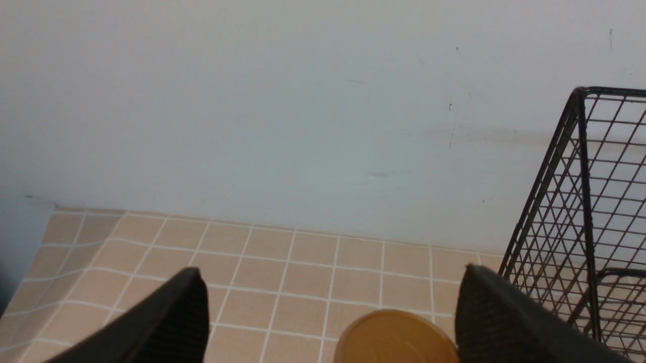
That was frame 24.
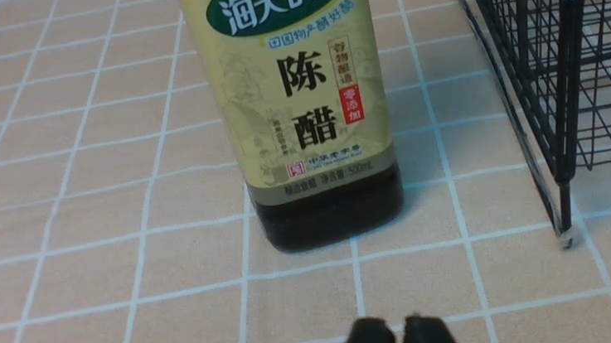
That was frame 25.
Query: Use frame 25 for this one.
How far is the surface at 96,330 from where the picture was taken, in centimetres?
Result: 31.7 cm
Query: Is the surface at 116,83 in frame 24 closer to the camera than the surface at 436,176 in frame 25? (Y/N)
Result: N
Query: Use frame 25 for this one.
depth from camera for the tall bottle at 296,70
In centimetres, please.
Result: 26.0 cm
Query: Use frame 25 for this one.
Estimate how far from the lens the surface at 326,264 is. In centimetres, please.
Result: 31.7 cm
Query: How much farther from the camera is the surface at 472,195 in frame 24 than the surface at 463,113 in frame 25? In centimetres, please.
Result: 6.6 cm
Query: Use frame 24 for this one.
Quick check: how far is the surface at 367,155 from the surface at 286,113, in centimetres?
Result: 8.4 cm
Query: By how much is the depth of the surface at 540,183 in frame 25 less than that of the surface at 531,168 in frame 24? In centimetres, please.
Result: 8.8 cm
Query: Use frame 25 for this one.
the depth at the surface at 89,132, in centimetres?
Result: 43.1 cm
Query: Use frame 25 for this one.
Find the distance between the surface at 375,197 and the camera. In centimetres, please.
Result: 30.8 cm
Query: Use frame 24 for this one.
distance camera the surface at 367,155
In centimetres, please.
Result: 42.5 cm
